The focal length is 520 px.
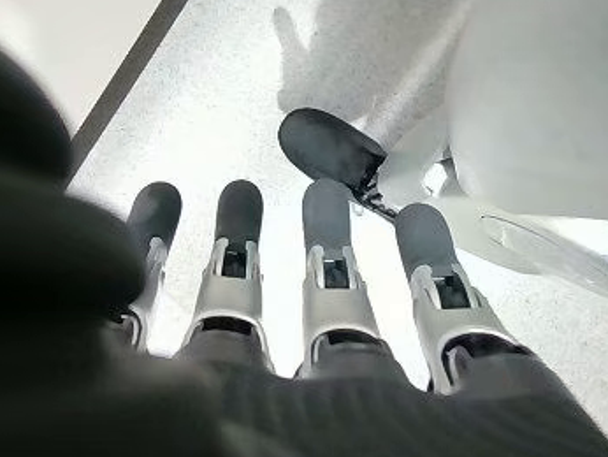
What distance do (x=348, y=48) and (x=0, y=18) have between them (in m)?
0.33

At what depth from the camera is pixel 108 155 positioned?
1.715 feet

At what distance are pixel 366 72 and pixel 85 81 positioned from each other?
0.27 metres

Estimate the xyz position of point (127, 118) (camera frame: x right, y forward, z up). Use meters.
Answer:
(-0.184, 0.521, 0.115)

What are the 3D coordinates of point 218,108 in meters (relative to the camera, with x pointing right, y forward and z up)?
(-0.088, 0.529, 0.125)

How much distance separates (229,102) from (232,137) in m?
0.04

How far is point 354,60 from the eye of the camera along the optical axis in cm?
52.0

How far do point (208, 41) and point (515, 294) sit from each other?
0.38 meters

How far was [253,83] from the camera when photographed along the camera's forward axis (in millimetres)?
526

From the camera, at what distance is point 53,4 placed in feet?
1.06

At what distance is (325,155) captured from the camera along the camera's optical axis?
19.03 inches

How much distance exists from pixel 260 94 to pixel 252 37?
0.191ft

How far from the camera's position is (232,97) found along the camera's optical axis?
0.53 m

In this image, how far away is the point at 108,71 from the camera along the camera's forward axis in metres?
0.43

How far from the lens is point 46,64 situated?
355 millimetres

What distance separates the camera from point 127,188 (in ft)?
1.76

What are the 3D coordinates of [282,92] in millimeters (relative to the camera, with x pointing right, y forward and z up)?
(-22, 526, 139)

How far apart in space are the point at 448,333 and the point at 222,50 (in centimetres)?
48.8
